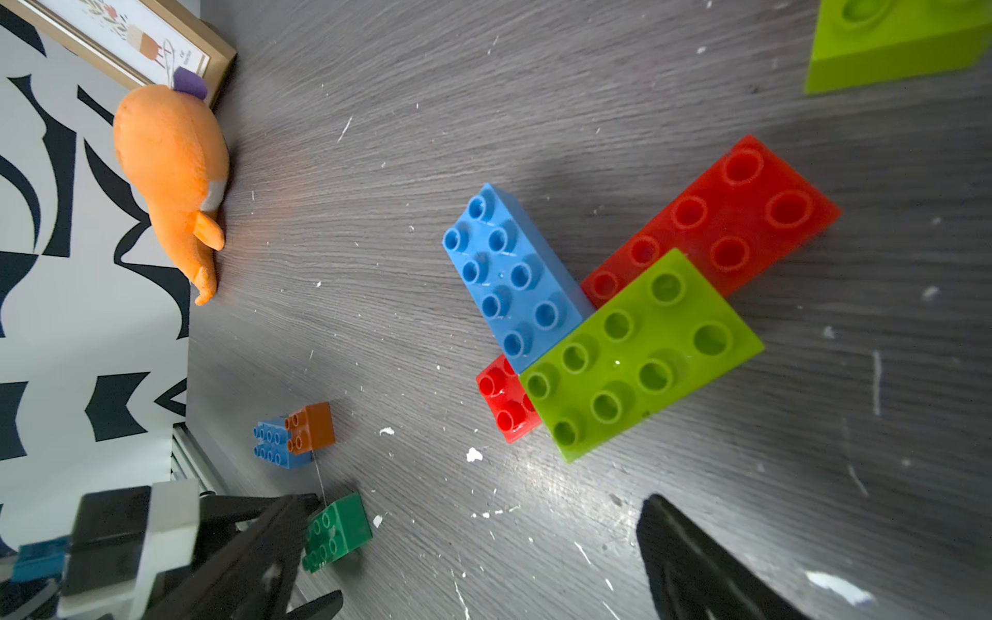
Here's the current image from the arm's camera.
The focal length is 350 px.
To be in the horizontal centre of the wrist-camera image, the lime brick @ <666, 337> would need to be nudged to the left.
From the camera's view, the hand is located, with respect to the blue brick @ <532, 302>, on the left.
